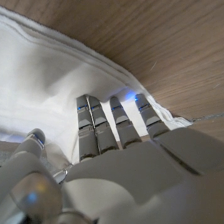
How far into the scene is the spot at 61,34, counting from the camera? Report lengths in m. 0.108 m.
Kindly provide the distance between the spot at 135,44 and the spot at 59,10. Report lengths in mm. 66 mm.
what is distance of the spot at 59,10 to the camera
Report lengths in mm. 94 mm.
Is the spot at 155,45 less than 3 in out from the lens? No.
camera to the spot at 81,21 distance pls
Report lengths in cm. 10.3 cm.
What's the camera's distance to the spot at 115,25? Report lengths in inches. 4.3 in.
